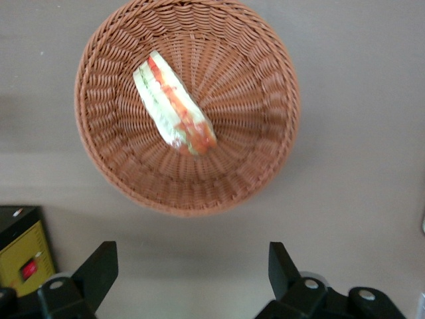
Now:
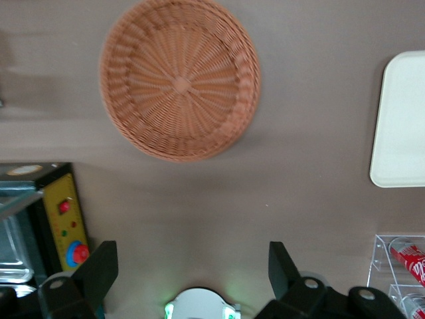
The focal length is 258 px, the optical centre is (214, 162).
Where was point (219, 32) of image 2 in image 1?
[244, 45]
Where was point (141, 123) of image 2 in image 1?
[133, 162]
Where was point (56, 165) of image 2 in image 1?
[18, 214]
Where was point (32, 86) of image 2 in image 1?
out of view
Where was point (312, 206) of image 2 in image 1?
[348, 262]
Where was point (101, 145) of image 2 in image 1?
[79, 185]
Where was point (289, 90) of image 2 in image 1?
[330, 122]
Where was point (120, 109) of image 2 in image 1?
[104, 145]
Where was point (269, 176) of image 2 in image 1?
[297, 227]
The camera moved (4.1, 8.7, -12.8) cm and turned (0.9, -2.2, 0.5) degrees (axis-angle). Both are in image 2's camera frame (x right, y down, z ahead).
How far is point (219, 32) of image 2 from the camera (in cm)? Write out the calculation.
In image 1: (244, 45)
Lens distortion: small
With the camera's turn undone = (244, 45) rotated by (-0.9, 2.2, -0.5) degrees = (253, 49)
Shift in x = 253 - 219 = 34 px
Pixels from centre = 253 - 214 = 39 px
Depth = (focal length * move right - pixels from centre * move ahead) / shift = (258 * 4.1 - 39 * (-12.8)) / 34 = (1057.8 - (-499.2)) / 34 = 1557 / 34 = 45.8 cm
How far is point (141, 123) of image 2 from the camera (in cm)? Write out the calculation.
In image 1: (133, 162)
Lens distortion: small
With the camera's turn undone = (133, 162) rotated by (-0.9, 2.2, -0.5) degrees = (144, 167)
Shift in y = 167 - 123 = 44 px
Pixels from centre = 167 - 162 = 5 px
Depth = (focal length * move down - pixels from centre * move ahead) / shift = (258 * 8.7 - 5 * (-12.8)) / 44 = (2244.6 - (-64)) / 44 = 2308.6 / 44 = 52.5 cm
